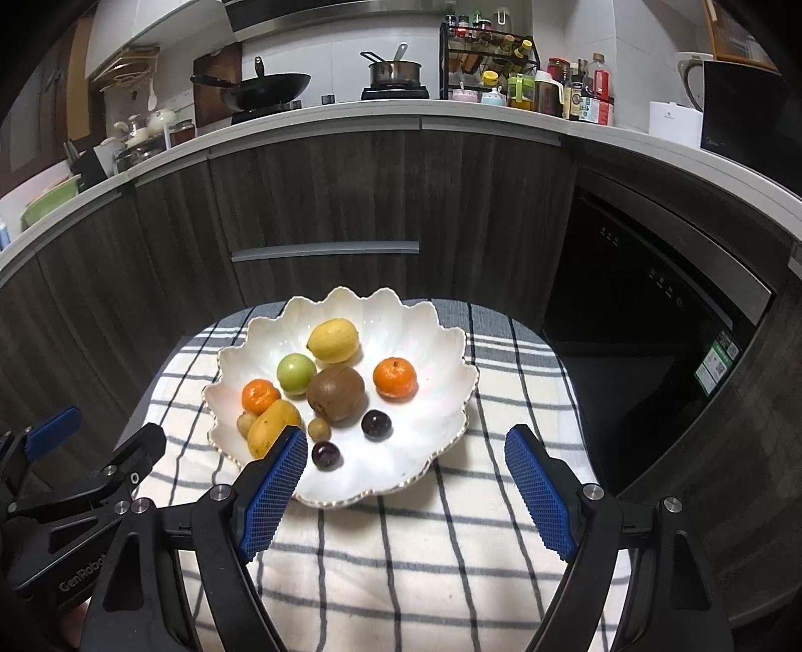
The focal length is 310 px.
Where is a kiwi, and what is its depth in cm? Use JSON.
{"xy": [335, 392], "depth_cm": 29.7}
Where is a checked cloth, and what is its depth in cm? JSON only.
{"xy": [444, 564], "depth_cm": 21.3}
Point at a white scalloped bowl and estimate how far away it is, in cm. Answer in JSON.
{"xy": [430, 422], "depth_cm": 30.9}
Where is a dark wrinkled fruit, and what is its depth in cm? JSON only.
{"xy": [377, 424], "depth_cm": 29.8}
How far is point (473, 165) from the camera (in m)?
0.657
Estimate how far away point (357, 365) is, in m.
0.382
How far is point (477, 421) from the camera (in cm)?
32.9
